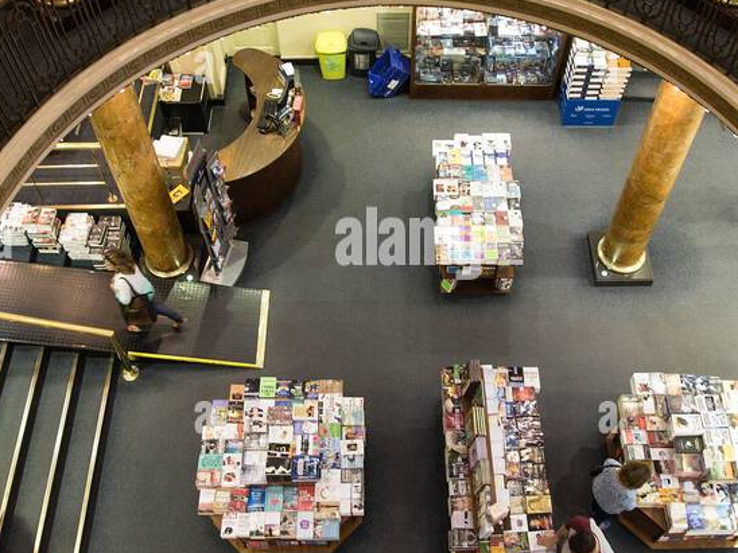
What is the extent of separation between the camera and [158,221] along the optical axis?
966cm

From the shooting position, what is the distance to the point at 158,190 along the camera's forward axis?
9395mm

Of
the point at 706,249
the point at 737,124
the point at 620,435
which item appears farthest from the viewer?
the point at 706,249

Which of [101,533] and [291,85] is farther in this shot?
[291,85]

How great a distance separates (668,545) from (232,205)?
6.28 meters

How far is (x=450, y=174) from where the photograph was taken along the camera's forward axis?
34.0 ft

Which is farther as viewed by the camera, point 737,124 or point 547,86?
point 547,86

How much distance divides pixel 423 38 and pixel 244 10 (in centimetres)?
428

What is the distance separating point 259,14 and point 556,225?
472 cm

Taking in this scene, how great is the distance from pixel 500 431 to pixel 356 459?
4.79ft

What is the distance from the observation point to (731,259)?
1029 centimetres

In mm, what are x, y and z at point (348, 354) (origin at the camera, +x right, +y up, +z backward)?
(-220, -913, -9800)

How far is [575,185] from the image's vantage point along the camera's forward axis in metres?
11.1

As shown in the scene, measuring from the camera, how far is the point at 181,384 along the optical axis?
9.68 meters

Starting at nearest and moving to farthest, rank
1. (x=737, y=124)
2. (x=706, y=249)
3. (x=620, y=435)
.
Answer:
(x=737, y=124), (x=620, y=435), (x=706, y=249)

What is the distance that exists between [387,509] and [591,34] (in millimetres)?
5081

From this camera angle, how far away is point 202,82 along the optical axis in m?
11.5

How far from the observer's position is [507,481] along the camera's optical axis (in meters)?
8.11

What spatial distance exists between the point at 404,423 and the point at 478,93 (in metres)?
5.16

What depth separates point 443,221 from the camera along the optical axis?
10.00 m

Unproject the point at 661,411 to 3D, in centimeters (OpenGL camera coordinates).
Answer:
(301, -139, -851)

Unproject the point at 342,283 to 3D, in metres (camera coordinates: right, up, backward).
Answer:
(-0.30, -0.09, -10.41)
